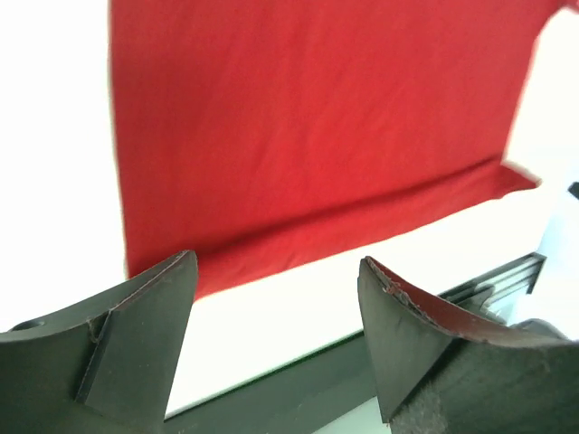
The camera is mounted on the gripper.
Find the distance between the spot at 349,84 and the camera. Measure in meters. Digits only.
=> 0.293
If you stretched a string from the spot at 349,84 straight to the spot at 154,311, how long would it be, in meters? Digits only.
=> 0.252
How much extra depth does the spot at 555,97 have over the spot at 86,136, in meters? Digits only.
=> 0.314
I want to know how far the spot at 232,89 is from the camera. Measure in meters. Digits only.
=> 0.239
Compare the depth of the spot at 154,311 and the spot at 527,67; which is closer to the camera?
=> spot at 154,311
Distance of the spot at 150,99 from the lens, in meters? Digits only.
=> 0.212
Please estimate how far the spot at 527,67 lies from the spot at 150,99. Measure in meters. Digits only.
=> 0.464
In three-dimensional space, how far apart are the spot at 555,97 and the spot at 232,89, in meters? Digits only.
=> 0.519
